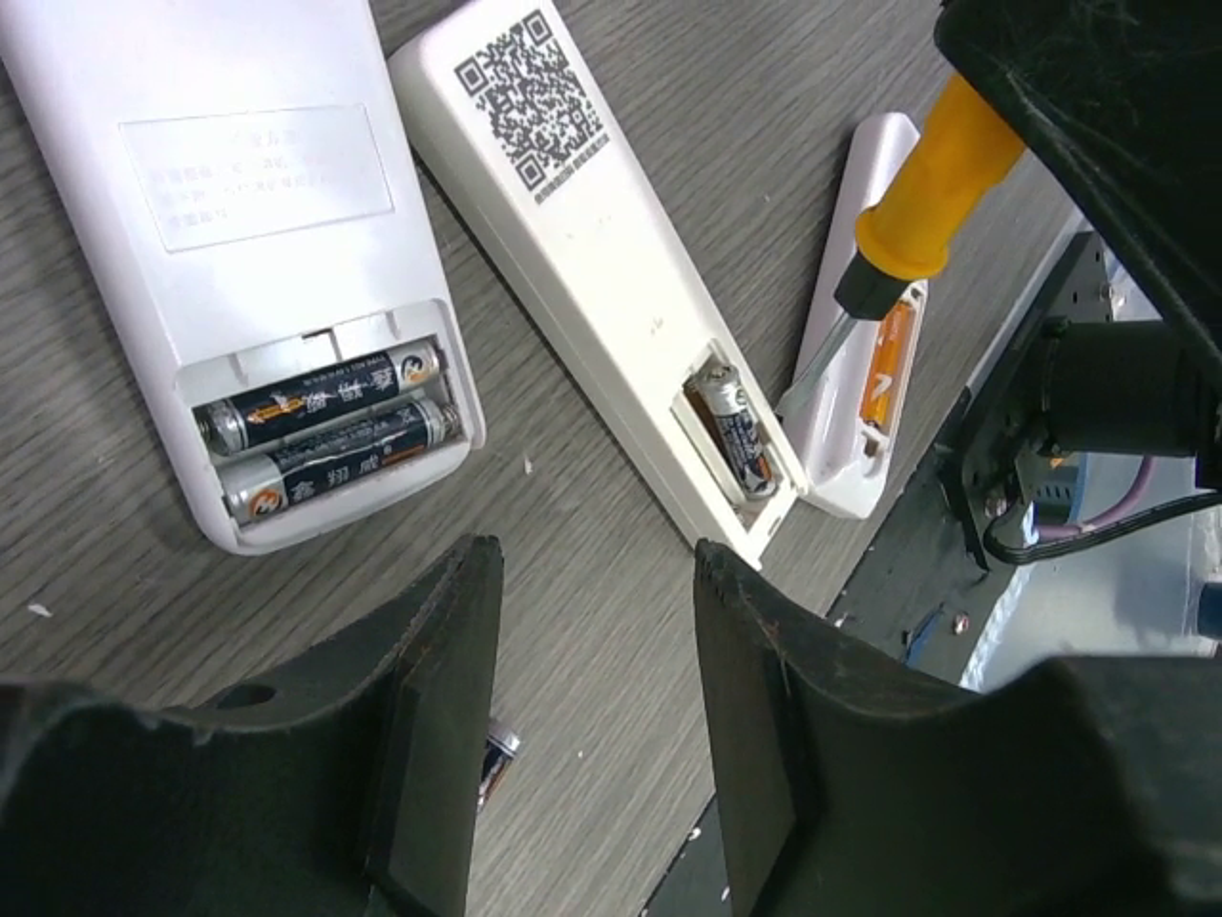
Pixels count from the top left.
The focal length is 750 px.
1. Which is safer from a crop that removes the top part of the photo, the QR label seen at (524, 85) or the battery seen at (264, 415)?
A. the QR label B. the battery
B.
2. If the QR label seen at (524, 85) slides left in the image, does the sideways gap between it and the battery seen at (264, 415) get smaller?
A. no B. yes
B.
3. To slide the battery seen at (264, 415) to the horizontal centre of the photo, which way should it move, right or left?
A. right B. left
A.
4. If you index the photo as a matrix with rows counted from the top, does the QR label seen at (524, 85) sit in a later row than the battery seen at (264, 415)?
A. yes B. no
B.
